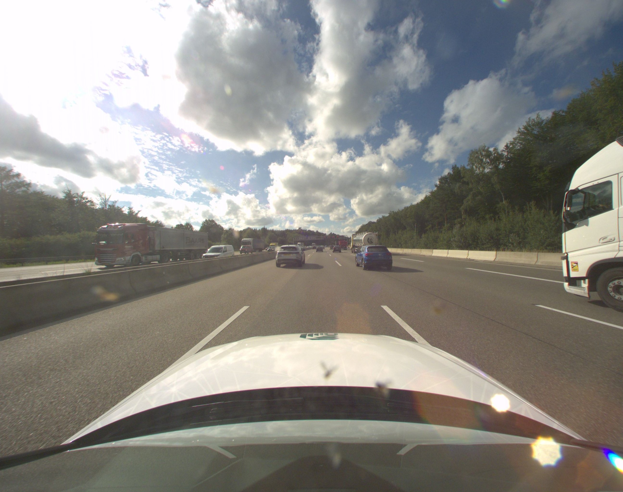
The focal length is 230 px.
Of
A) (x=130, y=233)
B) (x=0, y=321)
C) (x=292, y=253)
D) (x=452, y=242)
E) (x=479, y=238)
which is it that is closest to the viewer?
(x=0, y=321)

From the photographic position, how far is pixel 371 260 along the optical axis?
1283 centimetres

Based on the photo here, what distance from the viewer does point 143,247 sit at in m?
21.3

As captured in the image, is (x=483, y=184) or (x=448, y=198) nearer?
(x=483, y=184)

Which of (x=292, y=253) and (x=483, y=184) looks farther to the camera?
(x=483, y=184)

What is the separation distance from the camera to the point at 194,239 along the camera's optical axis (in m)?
29.9

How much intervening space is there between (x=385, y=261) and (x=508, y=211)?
163 ft

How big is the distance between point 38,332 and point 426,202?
87436mm

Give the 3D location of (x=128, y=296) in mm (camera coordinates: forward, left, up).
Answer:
(7413, 5965, -1625)

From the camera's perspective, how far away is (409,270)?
13.9 metres

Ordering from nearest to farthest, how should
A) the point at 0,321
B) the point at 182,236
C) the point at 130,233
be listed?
the point at 0,321
the point at 130,233
the point at 182,236

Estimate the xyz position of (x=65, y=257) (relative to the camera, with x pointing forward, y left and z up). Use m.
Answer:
(31.47, 33.78, -1.69)

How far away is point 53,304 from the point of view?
5.49 m

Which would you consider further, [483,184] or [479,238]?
[483,184]

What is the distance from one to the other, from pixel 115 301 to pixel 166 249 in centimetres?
2063

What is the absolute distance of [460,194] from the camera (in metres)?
58.0

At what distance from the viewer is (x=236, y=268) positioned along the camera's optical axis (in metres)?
17.1

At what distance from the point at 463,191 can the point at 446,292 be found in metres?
57.0

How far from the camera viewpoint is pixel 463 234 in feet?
157

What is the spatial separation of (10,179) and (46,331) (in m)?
59.6

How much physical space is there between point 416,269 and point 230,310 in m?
11.9

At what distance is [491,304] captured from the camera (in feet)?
19.2

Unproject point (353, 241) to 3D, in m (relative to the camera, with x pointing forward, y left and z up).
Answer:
(47.15, -7.63, 0.70)
